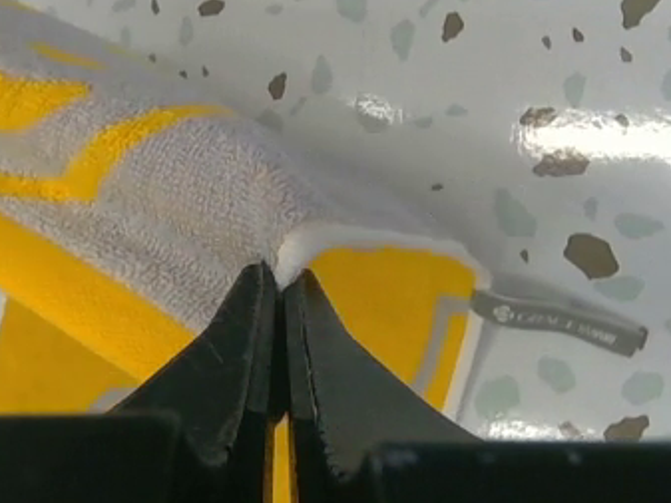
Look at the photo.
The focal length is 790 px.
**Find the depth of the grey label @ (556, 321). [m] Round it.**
About 0.32 m.

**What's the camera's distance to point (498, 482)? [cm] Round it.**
About 3 cm.

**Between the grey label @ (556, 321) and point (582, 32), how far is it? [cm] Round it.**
About 11 cm.

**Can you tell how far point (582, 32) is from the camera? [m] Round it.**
About 0.31 m.

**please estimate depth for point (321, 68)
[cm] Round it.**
About 35 cm.

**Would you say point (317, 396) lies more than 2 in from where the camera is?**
Yes.

